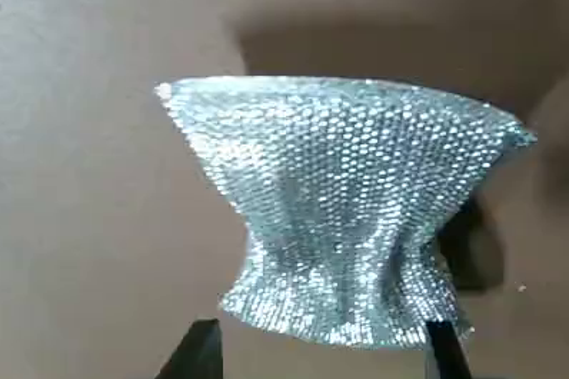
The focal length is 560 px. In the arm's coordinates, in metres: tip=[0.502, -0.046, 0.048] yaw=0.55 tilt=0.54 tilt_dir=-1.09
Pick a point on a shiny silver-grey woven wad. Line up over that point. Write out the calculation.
Shiny silver-grey woven wad: at (346, 209)
Where the gripper would land: (330, 296)
Error right in the picture: about 0.005 m
Error up in the picture: about 0.035 m
Picture right, in the arm's axes = (cos(yaw), sin(yaw)) = (cos(0.55), sin(0.55)) = (0.853, 0.523)
Picture up, in the arm's axes = (-sin(yaw), cos(yaw)) = (-0.523, 0.853)
Move = error right * picture right + error up * picture up = 0.005 * (0.853, 0.523) + 0.035 * (-0.523, 0.853) = (-0.014, 0.032) m
Target = tip + move = (0.502, -0.046) + (-0.014, 0.032) = (0.488, -0.014) m
Distance to move = sqrt((-0.014)^2 + 0.032^2) = 0.035 m
Lined up before the move (within 0.02 m)? 0.035 >= 0.02, so no
